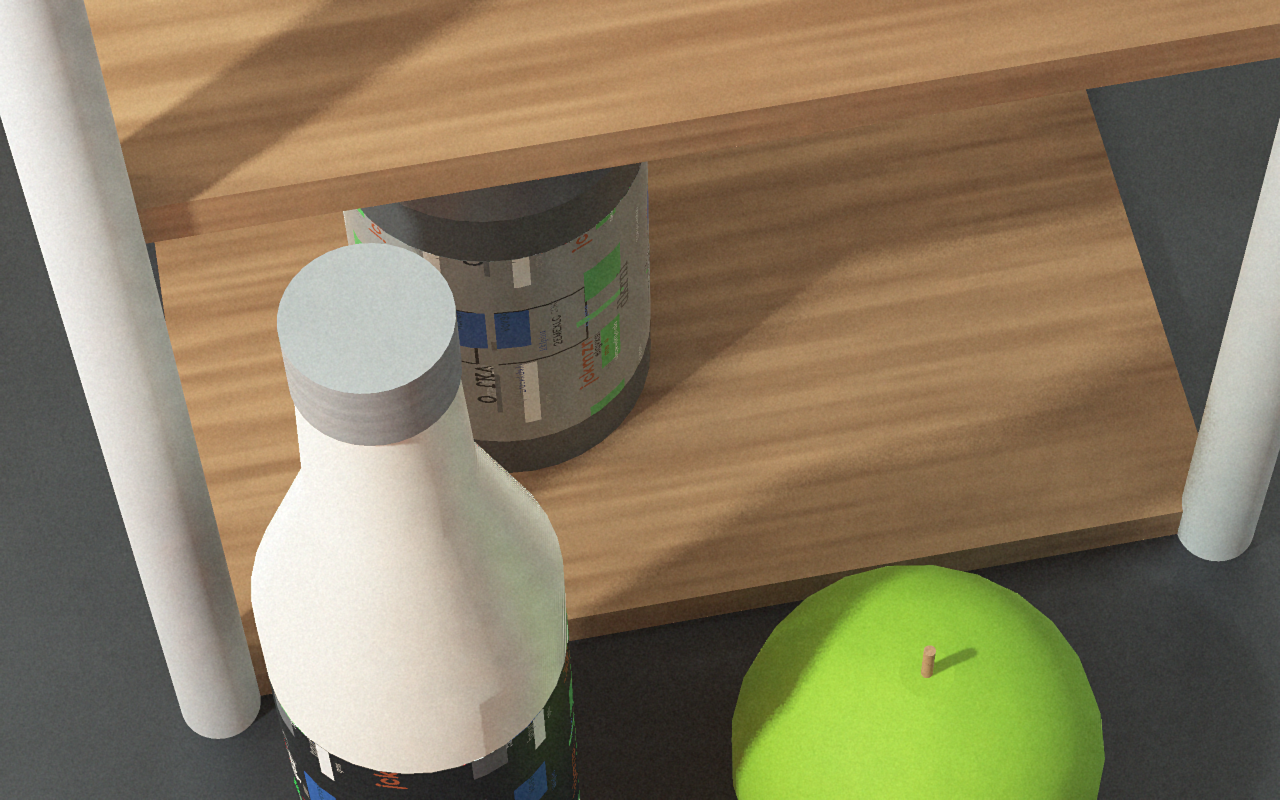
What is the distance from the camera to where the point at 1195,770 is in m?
0.756

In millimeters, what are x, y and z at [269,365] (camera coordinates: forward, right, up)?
(804, -91, 8)

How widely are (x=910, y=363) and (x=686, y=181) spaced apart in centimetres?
7.7

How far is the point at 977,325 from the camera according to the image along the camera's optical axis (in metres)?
0.807

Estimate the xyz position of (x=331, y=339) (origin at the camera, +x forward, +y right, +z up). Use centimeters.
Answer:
(54.7, -5.1, 1.0)

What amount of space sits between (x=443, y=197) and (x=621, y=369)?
3.71 inches

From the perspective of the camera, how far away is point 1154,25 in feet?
2.024

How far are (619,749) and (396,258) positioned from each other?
0.234m

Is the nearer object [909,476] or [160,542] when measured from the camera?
[160,542]

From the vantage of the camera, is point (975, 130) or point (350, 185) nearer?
point (350, 185)

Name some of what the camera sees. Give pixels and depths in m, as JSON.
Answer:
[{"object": "bottle", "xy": [406, 560], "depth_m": 0.588}]

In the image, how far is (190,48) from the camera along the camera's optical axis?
61.7cm

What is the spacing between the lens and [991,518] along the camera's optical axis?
2.555ft

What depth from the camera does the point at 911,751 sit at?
0.680 meters

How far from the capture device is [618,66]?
0.614 metres

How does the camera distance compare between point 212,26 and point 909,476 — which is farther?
point 909,476

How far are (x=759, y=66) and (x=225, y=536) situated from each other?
0.742 feet

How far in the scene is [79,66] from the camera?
55.0 centimetres
